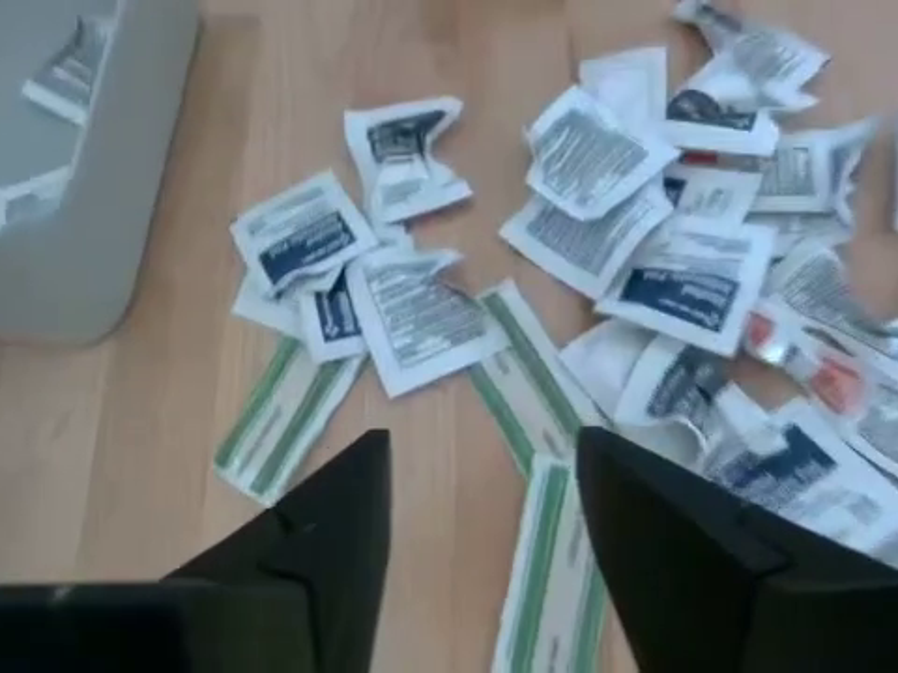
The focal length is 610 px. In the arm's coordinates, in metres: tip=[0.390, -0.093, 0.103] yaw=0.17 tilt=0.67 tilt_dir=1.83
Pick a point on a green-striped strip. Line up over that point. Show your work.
Green-striped strip: pixel (547, 543)
Where the gripper would land: (475, 493)
Offset right in the image ≈ 0.023 m
Offset up in the image ≈ -0.017 m
Image right, in the arm's axes = (cos(yaw), sin(yaw)) = (cos(0.17), sin(0.17)) = (0.986, 0.169)
Image up, in the arm's axes = (-sin(yaw), cos(yaw)) = (-0.169, 0.986)
Move = offset right × image right + offset up × image up = 0.023 × (0.986, 0.169) + (-0.017) × (-0.169, 0.986) = (0.026, -0.013) m
New position = tip + move = (0.390, -0.093) + (0.026, -0.013) = (0.416, -0.106) m
Distance to move = √(0.026² + (-0.013)²) = 0.029 m
Lined up before the move (within 0.02 m)? 0.029 ≥ 0.02, so no
